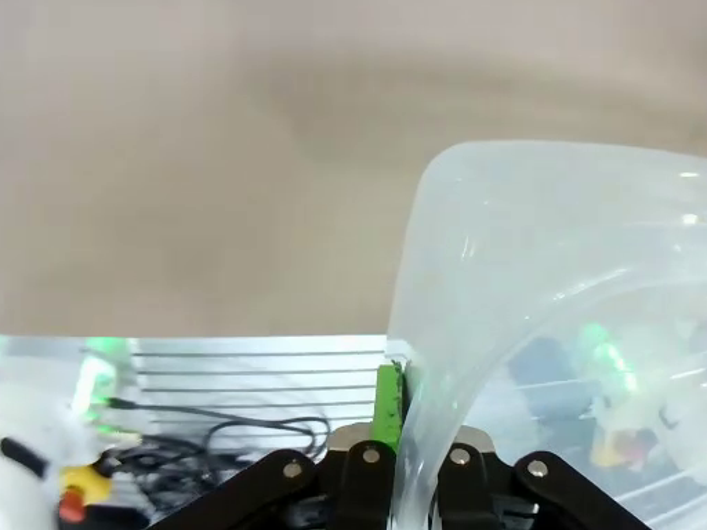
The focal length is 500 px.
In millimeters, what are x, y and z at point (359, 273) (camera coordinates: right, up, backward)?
(5, -7, -378)

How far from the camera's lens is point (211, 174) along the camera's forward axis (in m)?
0.318

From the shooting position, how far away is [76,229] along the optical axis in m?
0.321

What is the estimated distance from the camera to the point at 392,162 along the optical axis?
33.4 centimetres

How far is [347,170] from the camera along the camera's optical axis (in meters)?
0.333

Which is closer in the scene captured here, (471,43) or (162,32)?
(162,32)

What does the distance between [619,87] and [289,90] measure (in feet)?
0.794

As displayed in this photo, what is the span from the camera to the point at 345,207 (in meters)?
0.347

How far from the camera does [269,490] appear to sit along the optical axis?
100 millimetres

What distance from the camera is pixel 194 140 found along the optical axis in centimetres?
30.5

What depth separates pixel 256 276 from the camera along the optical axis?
36.5 centimetres

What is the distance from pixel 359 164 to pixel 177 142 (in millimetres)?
122

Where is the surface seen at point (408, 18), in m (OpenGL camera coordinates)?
(0.032, 0.153, -0.284)

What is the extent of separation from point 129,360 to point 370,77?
452mm

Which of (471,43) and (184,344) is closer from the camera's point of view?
(471,43)

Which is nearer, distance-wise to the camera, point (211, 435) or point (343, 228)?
point (343, 228)

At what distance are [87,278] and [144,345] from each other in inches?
9.41
